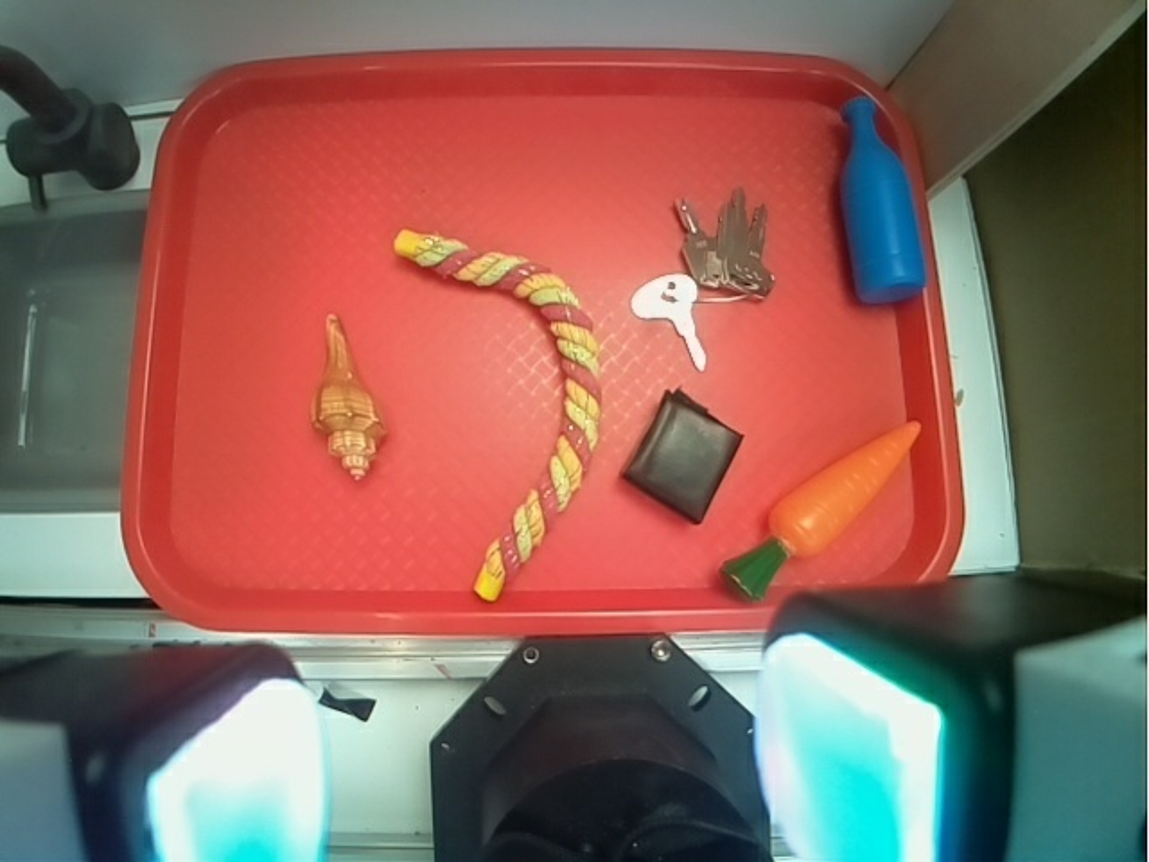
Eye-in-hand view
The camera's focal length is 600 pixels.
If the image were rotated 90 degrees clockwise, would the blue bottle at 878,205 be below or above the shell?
Below
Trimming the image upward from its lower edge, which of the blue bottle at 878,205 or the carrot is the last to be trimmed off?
The blue bottle
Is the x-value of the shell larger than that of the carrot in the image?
No
